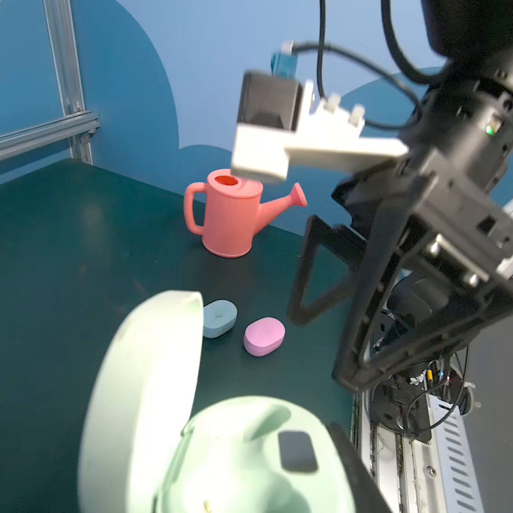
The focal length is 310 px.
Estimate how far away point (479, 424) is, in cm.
39.2
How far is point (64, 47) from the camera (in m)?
0.592
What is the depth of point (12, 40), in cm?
53.1
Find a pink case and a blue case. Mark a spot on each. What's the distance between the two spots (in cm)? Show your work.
Pink case: pixel (264, 336), depth ≈ 39.9 cm
Blue case: pixel (219, 317), depth ≈ 40.3 cm
Gap in the image plane ≈ 6.2 cm
Depth gap = 40.3 - 39.9 = 0.4 cm
Total distance = √(gap in the image plane² + depth gap²) = √(6.2² + 0.4²) = 6.2 cm
